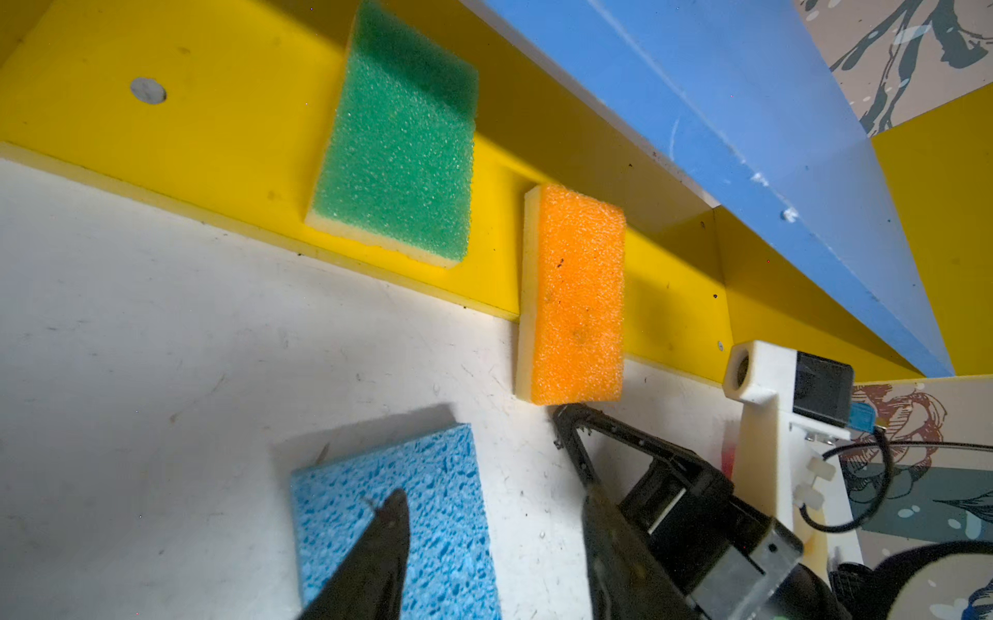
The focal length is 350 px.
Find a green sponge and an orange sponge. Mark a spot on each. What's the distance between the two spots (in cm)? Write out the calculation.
Green sponge: at (391, 195), depth ≈ 15.5 cm
Orange sponge: at (570, 354), depth ≈ 19.8 cm
Gap across the image ≈ 11.5 cm
Depth gap = 19.8 − 15.5 = 4.3 cm
Distance = √(gap across the image² + depth gap²) = √(11.5² + 4.3²) = 12.3 cm
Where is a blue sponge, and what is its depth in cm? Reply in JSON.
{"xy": [450, 588], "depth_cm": 14.6}
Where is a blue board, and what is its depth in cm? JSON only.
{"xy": [708, 76], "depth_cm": 8.9}
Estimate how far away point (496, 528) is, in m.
0.18
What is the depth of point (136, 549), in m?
0.11
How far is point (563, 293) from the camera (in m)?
0.20
